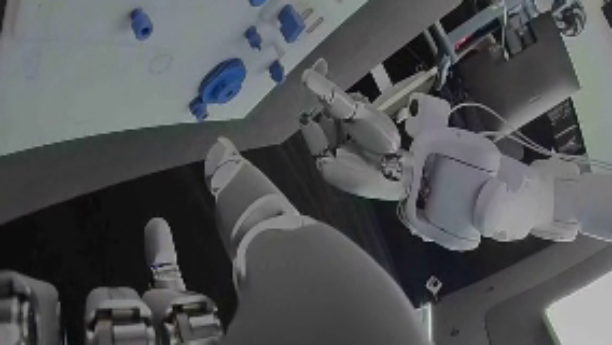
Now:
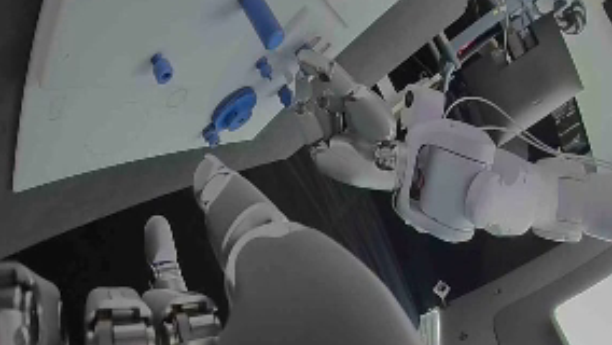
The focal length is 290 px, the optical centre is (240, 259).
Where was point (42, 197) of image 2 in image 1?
[21, 164]
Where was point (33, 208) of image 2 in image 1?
[12, 176]
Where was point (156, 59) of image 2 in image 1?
[135, 14]
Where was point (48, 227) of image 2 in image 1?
[29, 199]
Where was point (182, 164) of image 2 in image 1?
[169, 140]
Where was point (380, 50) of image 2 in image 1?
[375, 32]
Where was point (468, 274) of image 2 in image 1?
[462, 273]
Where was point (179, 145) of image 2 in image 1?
[166, 118]
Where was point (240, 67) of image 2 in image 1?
[227, 35]
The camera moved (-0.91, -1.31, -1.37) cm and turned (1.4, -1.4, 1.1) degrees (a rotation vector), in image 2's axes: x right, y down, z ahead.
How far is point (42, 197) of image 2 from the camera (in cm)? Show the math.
Match in image 1: (21, 164)
Lens distortion: too large to triangulate
Depth by eye ~ 24.8 cm
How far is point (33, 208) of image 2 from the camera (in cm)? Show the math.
Match in image 1: (12, 176)
Lens distortion: too large to triangulate
Depth by eye ~ 25.0 cm
